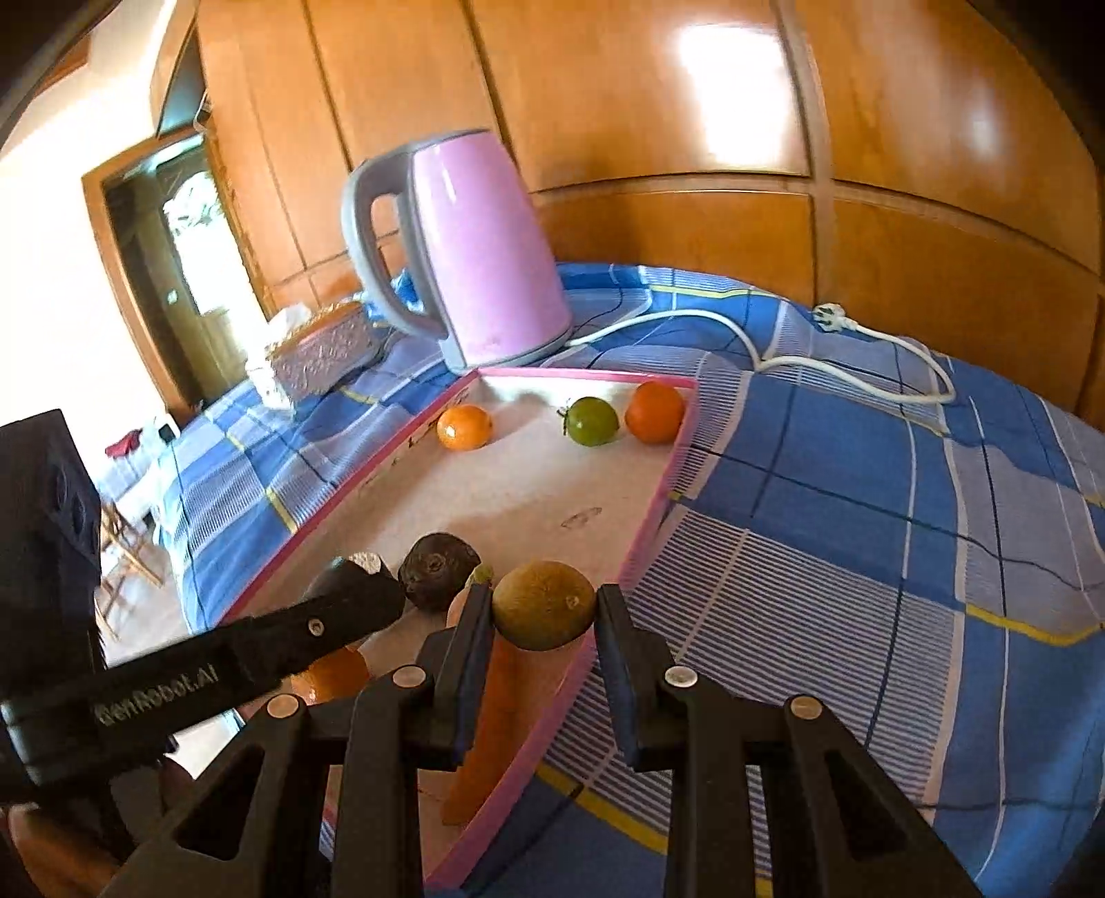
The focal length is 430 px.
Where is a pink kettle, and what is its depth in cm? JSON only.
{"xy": [481, 266], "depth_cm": 33.7}
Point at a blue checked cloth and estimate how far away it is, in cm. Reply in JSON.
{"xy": [888, 516], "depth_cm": 18.4}
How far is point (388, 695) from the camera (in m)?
0.070
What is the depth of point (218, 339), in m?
2.962
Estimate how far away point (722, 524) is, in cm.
21.0
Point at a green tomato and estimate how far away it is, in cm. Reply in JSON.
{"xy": [592, 419], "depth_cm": 25.8}
